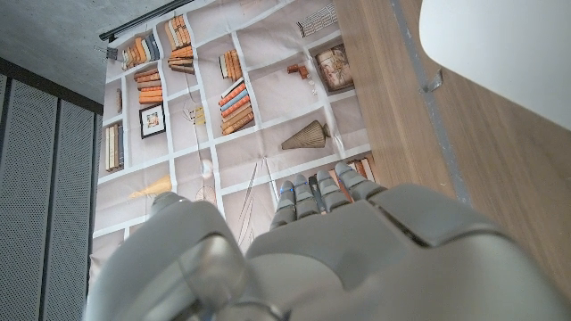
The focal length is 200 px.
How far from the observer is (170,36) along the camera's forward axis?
759mm

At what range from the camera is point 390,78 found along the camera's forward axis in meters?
0.343

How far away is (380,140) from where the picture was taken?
1.437 ft

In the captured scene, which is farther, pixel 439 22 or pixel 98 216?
pixel 98 216

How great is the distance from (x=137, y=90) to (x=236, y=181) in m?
0.518

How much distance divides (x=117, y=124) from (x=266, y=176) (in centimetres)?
58.2

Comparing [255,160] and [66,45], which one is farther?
[66,45]

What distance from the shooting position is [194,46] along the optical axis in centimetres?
71.5

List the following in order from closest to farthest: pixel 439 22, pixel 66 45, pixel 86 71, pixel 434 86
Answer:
pixel 439 22, pixel 434 86, pixel 66 45, pixel 86 71

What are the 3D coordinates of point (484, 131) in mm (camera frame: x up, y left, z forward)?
(30, -190, 186)

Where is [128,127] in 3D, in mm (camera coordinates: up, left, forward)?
(124, 529, 686)

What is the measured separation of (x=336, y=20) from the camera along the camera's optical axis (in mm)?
606

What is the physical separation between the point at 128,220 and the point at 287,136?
530 millimetres

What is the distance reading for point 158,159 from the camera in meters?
0.628

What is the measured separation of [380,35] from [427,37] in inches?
6.76

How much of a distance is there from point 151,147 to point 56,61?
3.142 feet

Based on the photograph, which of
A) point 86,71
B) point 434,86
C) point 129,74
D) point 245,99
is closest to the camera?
point 434,86

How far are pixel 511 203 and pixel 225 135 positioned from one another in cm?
57.6

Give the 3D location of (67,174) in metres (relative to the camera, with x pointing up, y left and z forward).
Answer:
(-0.043, 1.203, 1.118)

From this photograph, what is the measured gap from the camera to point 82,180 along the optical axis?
1176mm

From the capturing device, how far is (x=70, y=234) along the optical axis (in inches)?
42.57

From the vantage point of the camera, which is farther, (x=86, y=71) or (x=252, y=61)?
(x=86, y=71)

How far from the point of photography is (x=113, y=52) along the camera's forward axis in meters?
0.802
